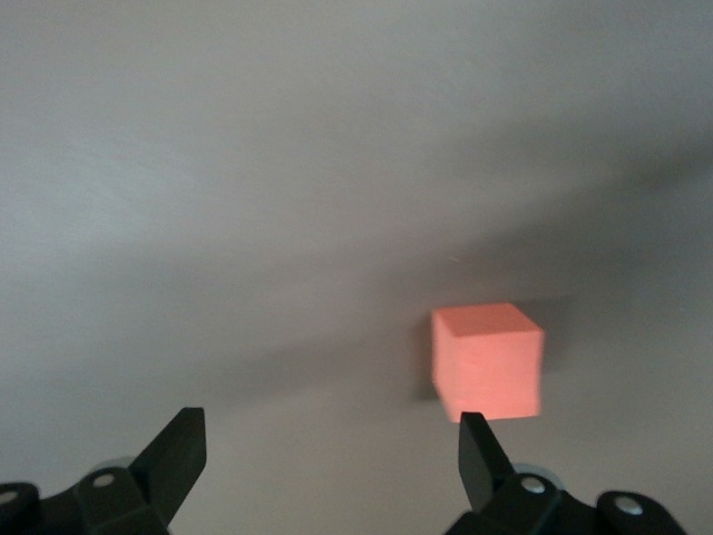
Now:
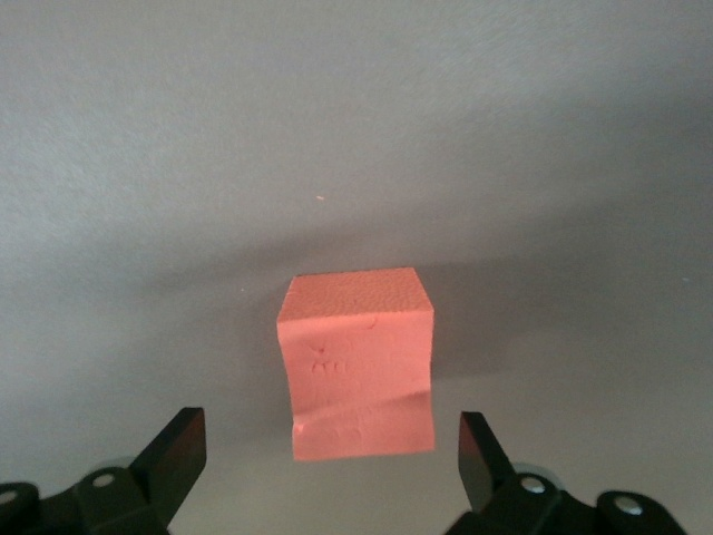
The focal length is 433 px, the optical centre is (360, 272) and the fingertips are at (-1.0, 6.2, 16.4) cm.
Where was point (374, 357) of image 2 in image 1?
[507, 360]
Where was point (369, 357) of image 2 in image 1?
[504, 360]
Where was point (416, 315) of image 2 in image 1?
[532, 335]
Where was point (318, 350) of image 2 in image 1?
[476, 357]
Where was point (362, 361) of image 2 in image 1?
[500, 362]
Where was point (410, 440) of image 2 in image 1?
[524, 409]
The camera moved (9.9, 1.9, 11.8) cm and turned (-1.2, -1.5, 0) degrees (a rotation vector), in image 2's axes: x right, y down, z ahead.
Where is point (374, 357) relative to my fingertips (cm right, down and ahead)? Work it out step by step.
In image 1: (507, 360)
Lens distortion: small
With the camera's turn undone = (507, 360) rotated by (1.2, 1.5, 0) degrees = (519, 351)
Parallax in x = 519 - 374 = 145 px
Pixels from centre = 519 - 360 = 159 px
Depth = (focal length * move right - pixels from centre * move ahead) / parallax = (433 * 9.9 - 159 * 11.8) / 145 = (4286.7 - 1876.2) / 145 = 2410.5 / 145 = 16.6 cm
Right of the camera = (x - centre x) * depth / focal length = (374 - 360) * 16.6 / 433 = 0.5 cm
Down from the camera = (y - centre y) * depth / focal length = (357 - 272) * 16.6 / 433 = 3.3 cm
Offset = (right, down, depth) - fingertips = (0.5, 3.3, 16.6) - (-1.0, 6.2, 16.4) = (1.5, -2.9, 0.2) cm
Would closing now pinch that exact spot? no
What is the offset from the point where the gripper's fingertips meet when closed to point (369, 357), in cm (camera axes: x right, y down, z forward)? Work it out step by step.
In image 1: (504, 360)
Lens distortion: small
With the camera's turn undone = (504, 360) rotated by (1.2, 1.5, 0) degrees = (516, 351)
Parallax in x = 516 - 369 = 147 px
Pixels from centre = 516 - 360 = 156 px
Depth = (focal length * move right - pixels from centre * move ahead) / parallax = (433 * 9.9 - 156 * 11.8) / 147 = (4286.7 - 1840.8) / 147 = 2445.9 / 147 = 16.6 cm
Right of the camera = (x - centre x) * depth / focal length = (369 - 360) * 16.6 / 433 = 0.3 cm
Down from the camera = (y - centre y) * depth / focal length = (357 - 272) * 16.6 / 433 = 3.3 cm
Offset = (right, down, depth) - fingertips = (0.3, 3.3, 16.6) - (-1.0, 6.2, 16.4) = (1.3, -2.9, 0.2) cm
Would closing now pinch that exact spot? no
